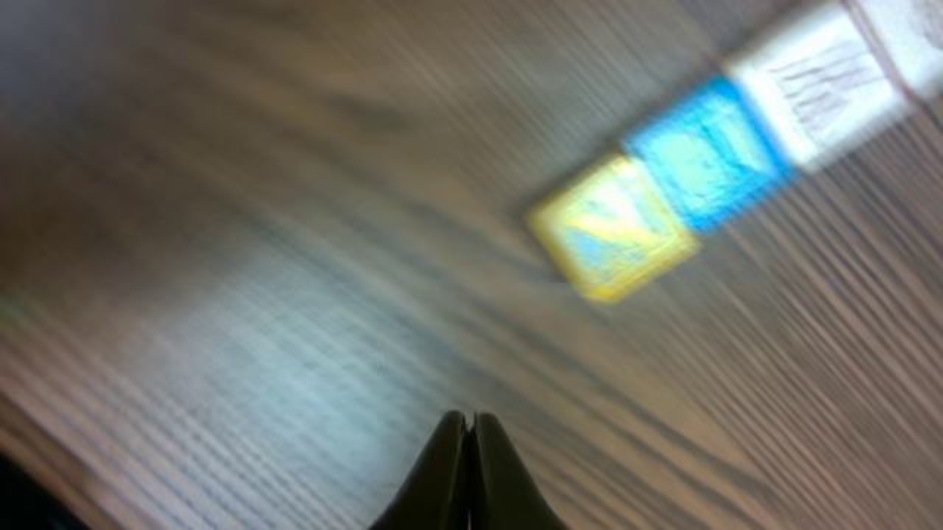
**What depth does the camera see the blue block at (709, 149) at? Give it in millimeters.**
120

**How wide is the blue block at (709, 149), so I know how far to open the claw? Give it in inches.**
1.1

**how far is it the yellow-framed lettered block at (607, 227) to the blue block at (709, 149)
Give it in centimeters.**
3.1

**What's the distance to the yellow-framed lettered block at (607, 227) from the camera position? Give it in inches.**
4.9

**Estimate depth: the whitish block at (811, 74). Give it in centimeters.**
11.5

